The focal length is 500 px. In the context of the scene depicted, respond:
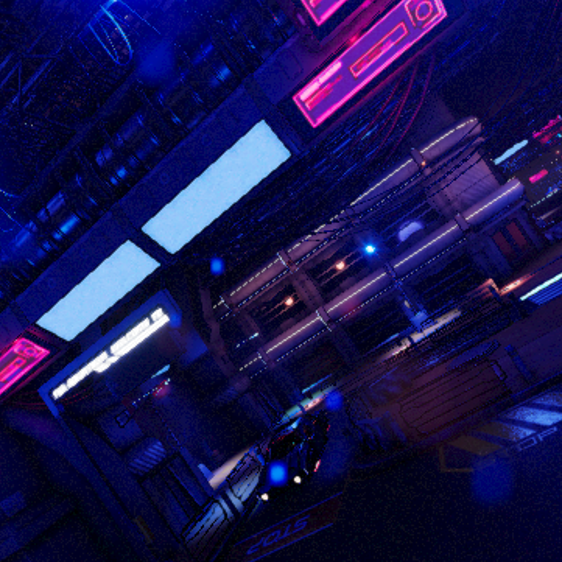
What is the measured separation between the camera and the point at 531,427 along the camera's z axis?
36.1 feet

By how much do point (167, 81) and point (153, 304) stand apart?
20.0ft

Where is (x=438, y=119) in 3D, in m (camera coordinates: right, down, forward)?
(9.25, -9.36, 32.63)

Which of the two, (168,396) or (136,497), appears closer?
(136,497)

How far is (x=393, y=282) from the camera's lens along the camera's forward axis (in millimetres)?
32097

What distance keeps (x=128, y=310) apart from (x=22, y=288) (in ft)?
41.0

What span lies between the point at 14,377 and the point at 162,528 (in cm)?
792

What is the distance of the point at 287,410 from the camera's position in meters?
34.3

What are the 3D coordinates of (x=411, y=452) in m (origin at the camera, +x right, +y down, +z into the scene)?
(3.54, 4.75, 13.39)

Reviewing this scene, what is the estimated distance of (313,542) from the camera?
11.6 meters

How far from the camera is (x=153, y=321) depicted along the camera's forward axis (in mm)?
12929

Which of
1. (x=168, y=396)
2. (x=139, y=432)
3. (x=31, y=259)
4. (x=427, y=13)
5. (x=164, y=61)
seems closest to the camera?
(x=427, y=13)

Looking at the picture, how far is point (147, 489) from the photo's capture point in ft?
60.2

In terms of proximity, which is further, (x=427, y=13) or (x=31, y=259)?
(x=31, y=259)

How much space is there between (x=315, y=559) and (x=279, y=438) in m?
6.93

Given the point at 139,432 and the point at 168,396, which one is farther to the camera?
the point at 168,396

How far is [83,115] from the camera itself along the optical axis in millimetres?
14301

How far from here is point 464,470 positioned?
35.4ft

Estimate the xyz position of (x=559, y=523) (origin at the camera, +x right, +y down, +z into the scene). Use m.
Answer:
(4.19, 3.70, 7.40)

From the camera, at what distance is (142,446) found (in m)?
20.8

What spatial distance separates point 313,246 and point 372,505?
75.1 ft

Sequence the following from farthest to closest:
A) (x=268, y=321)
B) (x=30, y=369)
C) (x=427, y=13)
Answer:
(x=268, y=321) → (x=30, y=369) → (x=427, y=13)

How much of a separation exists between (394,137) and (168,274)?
15482mm
